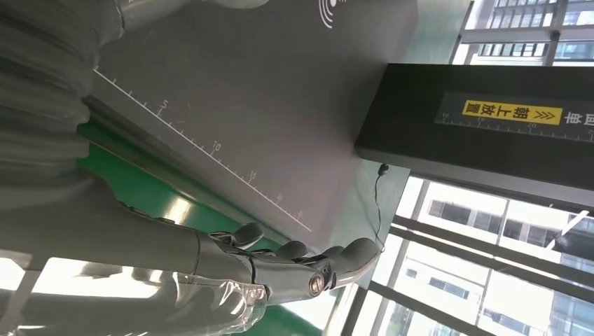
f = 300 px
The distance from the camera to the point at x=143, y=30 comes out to 16.2 cm.
